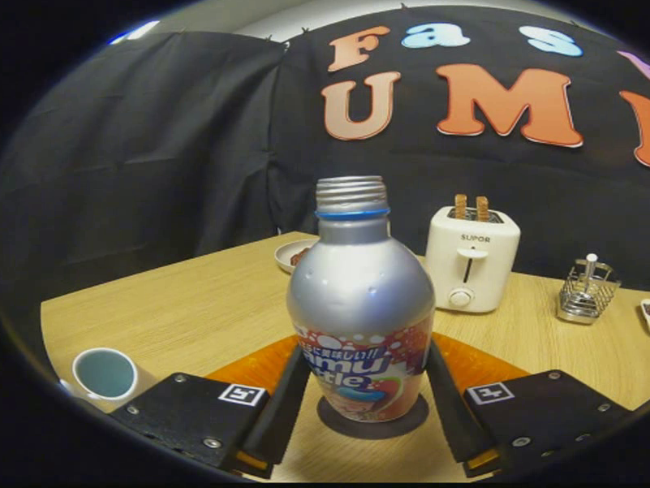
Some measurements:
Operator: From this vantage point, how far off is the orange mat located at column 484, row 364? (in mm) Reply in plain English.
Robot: Approximately 93 millimeters.
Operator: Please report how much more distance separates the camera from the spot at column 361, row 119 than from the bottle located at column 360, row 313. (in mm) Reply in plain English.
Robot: Around 609 millimeters deeper.
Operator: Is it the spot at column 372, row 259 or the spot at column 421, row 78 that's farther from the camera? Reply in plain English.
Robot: The spot at column 421, row 78 is more distant.
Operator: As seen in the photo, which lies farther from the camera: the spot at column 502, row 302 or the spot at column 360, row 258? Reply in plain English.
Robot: The spot at column 502, row 302 is more distant.
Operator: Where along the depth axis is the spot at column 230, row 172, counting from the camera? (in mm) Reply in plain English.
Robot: The camera is 874 millimeters from the spot at column 230, row 172.
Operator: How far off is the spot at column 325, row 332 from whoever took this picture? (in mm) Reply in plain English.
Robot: The camera is 96 millimeters from the spot at column 325, row 332.
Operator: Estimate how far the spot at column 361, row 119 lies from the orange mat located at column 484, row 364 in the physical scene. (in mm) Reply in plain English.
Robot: It comes to 778 millimeters.
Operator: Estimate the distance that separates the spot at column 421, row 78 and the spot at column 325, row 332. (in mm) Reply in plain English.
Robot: I'd say 744 millimeters.
